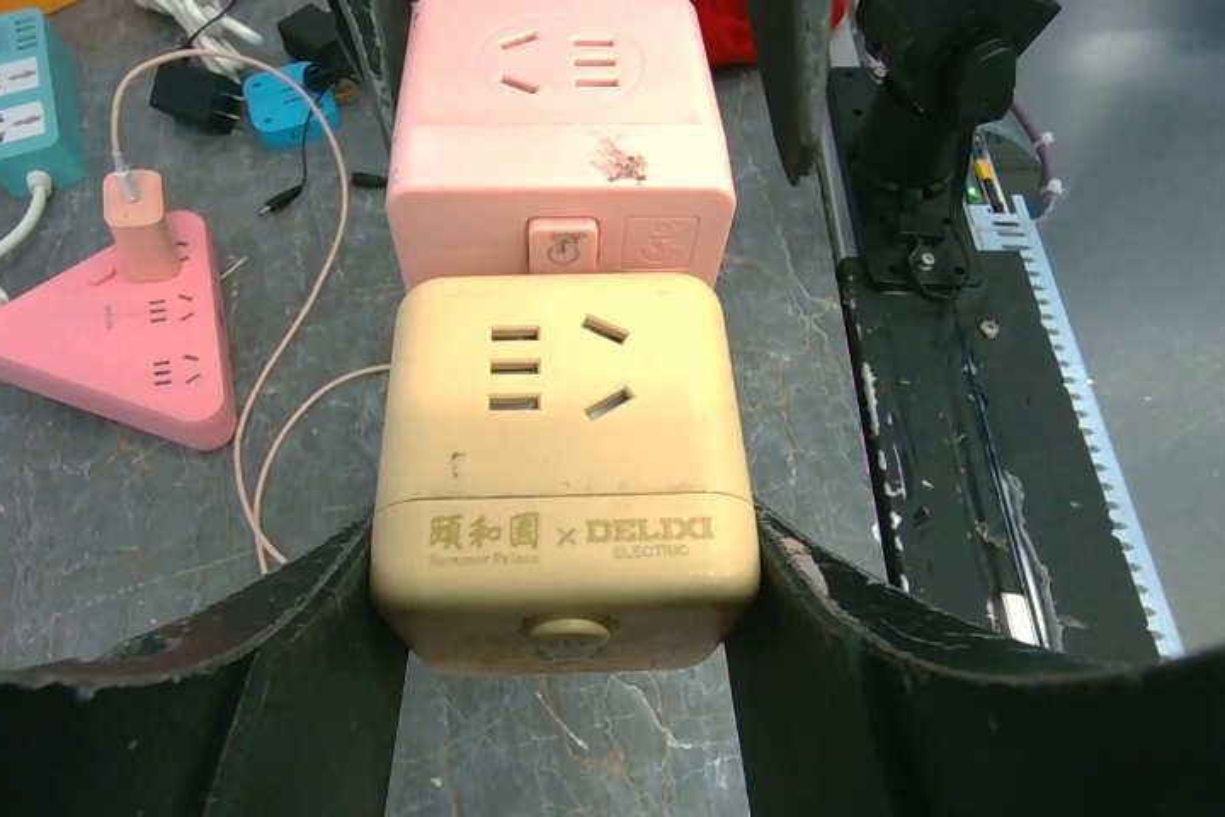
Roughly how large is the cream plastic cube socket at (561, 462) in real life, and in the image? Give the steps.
Real span ≈ 6.4 cm
Edge pixels: (556, 276), (567, 669)
Apparent span = √((567 − 556)² + (669 − 276)²) = 393 px
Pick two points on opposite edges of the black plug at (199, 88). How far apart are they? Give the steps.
Real span ≈ 4.1 cm
Edge pixels: (187, 124), (207, 69)
Apparent span = √((207 − 187)² + (124 − 69)²) = 59 px
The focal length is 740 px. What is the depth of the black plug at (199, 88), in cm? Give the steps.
Distance from the camera = focal length × real span ÷ apparent span = 740 × 4.1 ÷ 59 = 51.4 cm
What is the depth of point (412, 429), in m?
0.109
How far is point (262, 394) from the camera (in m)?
0.412
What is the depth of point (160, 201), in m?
0.385
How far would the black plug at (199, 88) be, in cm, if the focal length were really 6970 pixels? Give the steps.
Distance from the camera = focal length × real span ÷ apparent span = 6970 × 4.1 ÷ 59 = 484.4 cm
